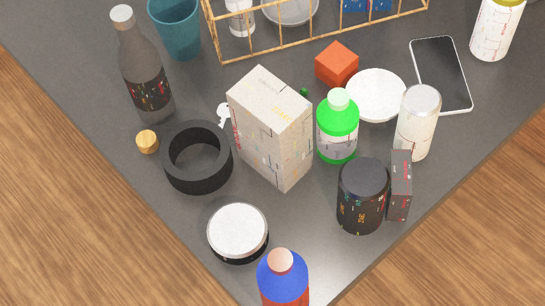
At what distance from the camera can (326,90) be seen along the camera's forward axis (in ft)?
3.607

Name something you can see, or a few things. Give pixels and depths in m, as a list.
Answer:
- phone (442, 72): 1.094 m
- box (399, 185): 0.914 m
- bowl (376, 94): 1.086 m
- bottle (337, 127): 0.948 m

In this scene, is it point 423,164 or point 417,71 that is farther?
point 417,71

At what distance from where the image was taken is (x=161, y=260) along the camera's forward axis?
5.604ft

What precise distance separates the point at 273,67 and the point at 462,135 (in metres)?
0.317

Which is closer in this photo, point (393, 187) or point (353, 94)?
point (393, 187)

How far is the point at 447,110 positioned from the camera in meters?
1.059

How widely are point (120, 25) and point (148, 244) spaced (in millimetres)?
929

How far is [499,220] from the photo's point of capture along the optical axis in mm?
1709

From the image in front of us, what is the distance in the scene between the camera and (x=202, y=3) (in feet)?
3.921

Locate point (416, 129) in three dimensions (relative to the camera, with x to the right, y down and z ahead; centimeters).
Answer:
(19.6, -3.3, 94.2)

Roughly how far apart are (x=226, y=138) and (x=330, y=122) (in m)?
0.161

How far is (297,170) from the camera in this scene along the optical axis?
994 mm

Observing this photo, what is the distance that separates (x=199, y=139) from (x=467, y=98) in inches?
16.41

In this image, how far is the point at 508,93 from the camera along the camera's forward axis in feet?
3.536

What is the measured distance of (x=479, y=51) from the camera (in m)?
1.091

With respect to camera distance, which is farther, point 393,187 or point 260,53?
point 260,53

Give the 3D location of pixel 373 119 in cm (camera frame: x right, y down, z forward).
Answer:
(14.9, -4.9, 102.8)
